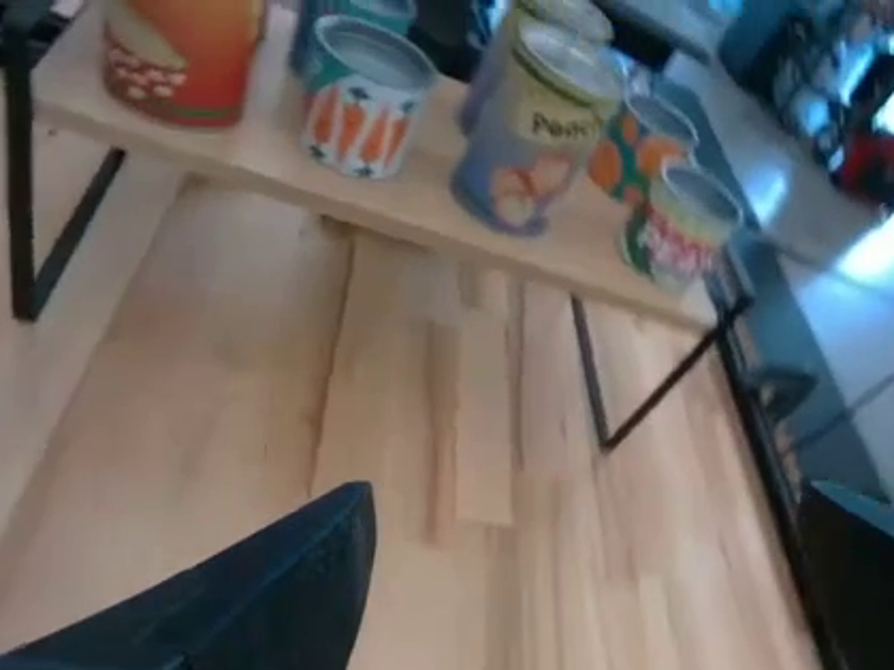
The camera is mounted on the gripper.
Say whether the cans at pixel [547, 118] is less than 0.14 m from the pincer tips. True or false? false
